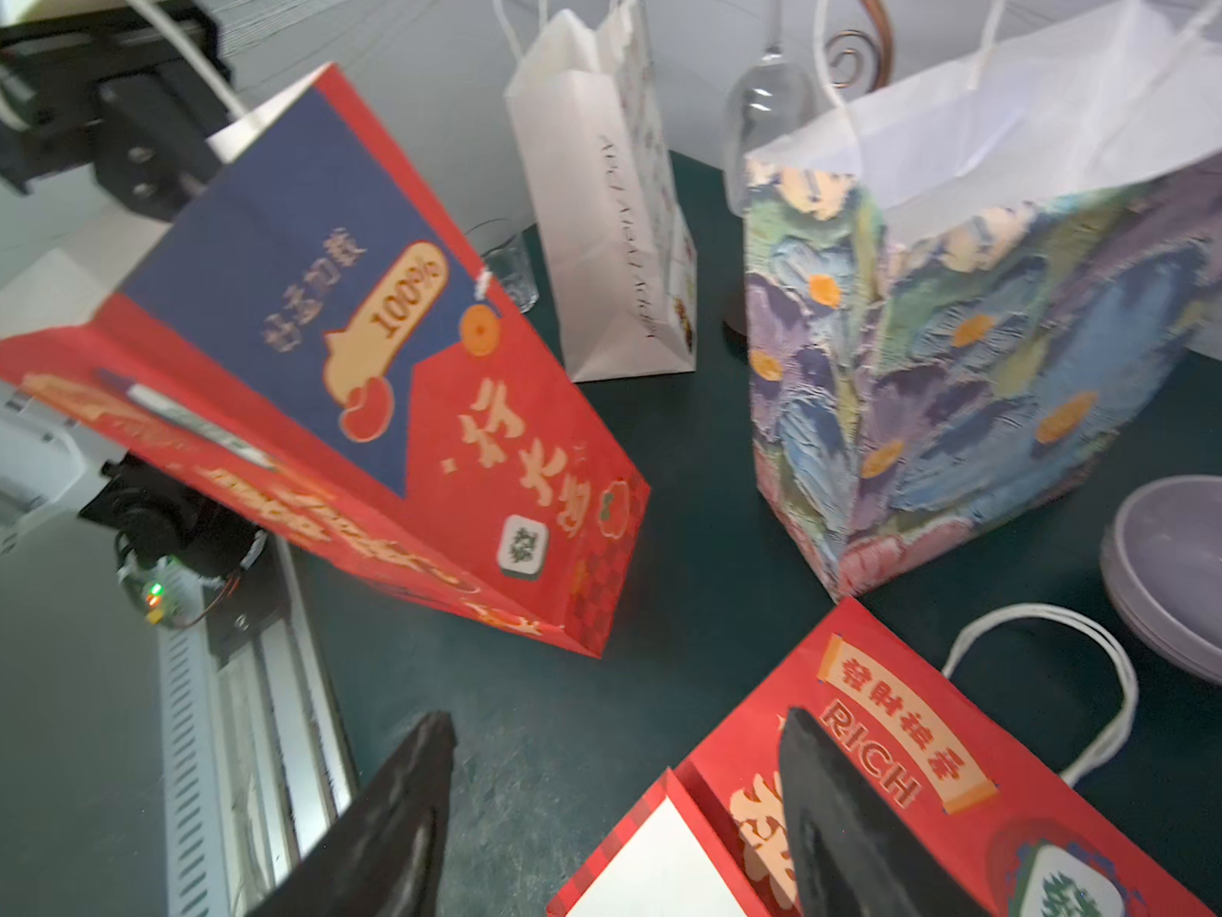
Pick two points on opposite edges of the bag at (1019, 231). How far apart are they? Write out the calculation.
Real size ≈ 24.2 cm
Edges: (937, 67), (1119, 429)
Size in pixels = √((1119 - 937)² + (429 - 67)²) = 405 px
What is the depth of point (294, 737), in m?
0.402
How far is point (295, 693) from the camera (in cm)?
42.4
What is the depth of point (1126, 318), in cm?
23.9
